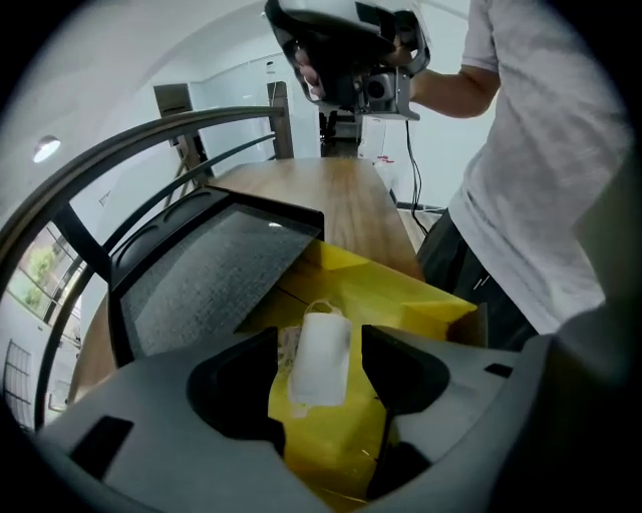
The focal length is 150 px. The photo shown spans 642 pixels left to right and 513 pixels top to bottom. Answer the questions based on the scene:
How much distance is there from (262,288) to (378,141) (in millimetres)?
2483

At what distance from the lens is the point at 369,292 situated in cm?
16.2

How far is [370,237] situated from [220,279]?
0.20 metres

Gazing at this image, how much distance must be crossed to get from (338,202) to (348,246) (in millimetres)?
132

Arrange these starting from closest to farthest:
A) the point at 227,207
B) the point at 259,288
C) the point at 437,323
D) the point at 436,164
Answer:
the point at 259,288
the point at 437,323
the point at 227,207
the point at 436,164

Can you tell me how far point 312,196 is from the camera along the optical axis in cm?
33.0

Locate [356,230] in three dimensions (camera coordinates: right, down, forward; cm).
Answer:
(5.5, -4.1, 24.3)

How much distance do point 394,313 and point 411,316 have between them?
2.0 centimetres

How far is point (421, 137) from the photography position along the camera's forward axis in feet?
4.12

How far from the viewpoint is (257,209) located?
17.1cm

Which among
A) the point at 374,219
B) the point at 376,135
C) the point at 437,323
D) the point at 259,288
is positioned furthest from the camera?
the point at 376,135

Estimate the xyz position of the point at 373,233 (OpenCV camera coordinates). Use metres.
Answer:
(0.082, -0.035, 0.236)

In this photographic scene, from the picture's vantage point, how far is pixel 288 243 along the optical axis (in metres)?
0.13

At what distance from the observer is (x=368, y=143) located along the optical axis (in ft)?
6.40

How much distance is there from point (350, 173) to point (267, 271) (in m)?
0.43

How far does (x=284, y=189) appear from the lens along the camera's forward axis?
368 millimetres

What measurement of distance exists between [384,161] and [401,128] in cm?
52.5

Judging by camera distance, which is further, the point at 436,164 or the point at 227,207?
the point at 436,164

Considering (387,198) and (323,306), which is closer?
(323,306)

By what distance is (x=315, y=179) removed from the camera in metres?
0.40

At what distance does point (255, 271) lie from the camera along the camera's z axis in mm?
116

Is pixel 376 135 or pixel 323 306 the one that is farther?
pixel 376 135

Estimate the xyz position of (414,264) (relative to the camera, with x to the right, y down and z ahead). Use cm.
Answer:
(12.7, 1.1, 19.2)
